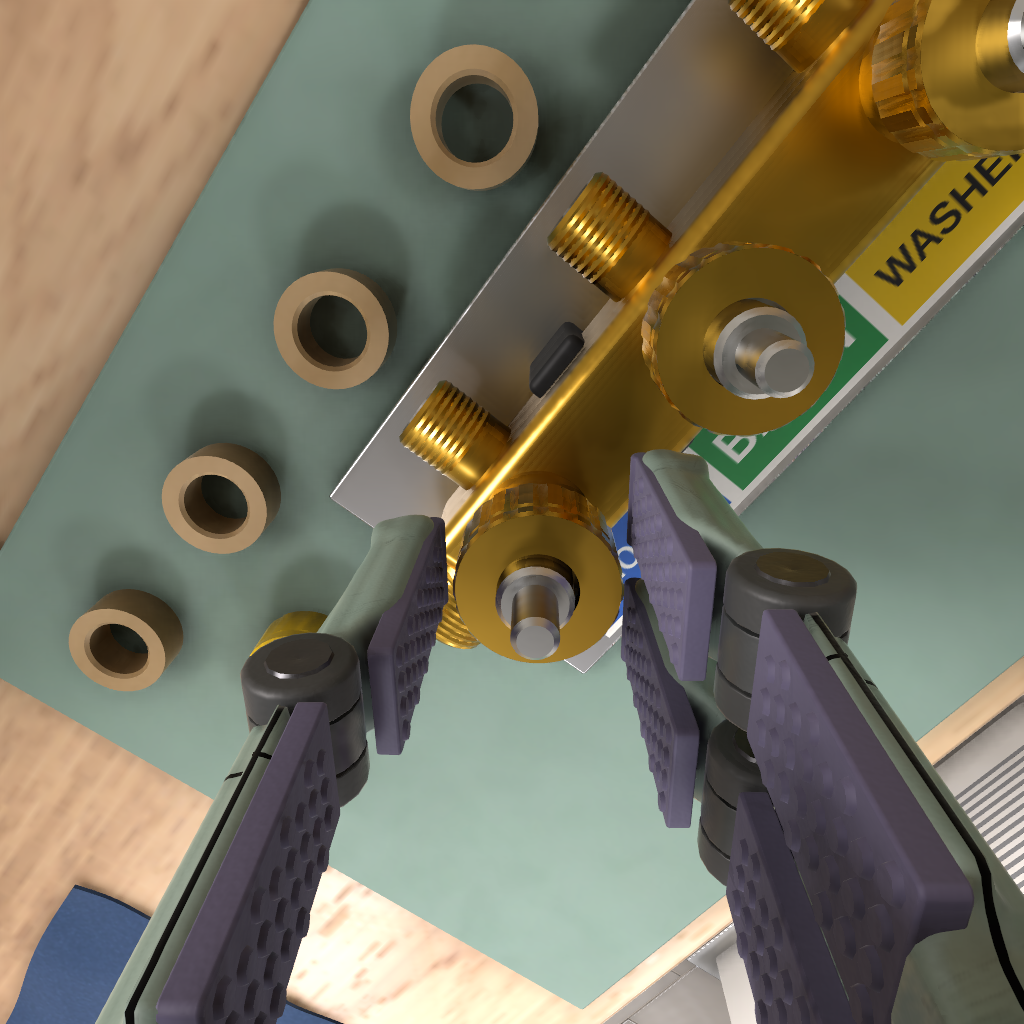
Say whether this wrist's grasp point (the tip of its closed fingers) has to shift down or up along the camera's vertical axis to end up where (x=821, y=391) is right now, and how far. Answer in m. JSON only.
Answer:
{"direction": "up", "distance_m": 0.036}

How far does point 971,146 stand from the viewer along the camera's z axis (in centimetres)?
10.9

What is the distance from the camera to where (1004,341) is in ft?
0.613

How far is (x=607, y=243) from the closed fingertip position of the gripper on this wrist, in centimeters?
7.4

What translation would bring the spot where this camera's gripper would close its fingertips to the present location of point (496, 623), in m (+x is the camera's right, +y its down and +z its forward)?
(-0.007, 0.005, 0.006)

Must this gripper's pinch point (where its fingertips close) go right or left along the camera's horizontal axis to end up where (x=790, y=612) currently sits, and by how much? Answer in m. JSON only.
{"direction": "right", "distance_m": 0.027}

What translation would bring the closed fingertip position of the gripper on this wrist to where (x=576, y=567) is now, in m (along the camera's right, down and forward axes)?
(0.007, -0.006, 0.001)

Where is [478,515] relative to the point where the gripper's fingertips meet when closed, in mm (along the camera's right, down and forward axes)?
(-11, -15, 10)

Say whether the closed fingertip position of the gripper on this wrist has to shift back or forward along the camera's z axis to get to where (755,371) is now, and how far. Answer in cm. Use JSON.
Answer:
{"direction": "back", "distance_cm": 2.8}

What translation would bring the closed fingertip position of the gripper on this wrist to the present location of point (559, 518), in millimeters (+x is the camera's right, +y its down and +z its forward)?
(4, -15, -2)

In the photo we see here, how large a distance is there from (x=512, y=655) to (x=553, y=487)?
0.032 m

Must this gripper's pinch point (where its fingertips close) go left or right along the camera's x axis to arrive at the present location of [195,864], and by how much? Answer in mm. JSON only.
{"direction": "left", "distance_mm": 35}

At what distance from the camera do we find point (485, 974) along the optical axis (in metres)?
0.290

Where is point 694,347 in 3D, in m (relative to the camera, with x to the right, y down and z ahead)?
(0.030, -0.027, 0.120)

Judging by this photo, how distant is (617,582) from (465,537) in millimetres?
29

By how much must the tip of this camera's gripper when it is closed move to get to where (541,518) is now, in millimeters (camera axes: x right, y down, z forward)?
(1, -15, -2)

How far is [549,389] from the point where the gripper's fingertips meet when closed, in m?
0.055

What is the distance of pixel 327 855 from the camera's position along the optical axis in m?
0.087

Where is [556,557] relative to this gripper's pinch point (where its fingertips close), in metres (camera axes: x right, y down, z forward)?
(0.004, -0.008, 0.001)

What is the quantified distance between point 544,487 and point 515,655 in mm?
32
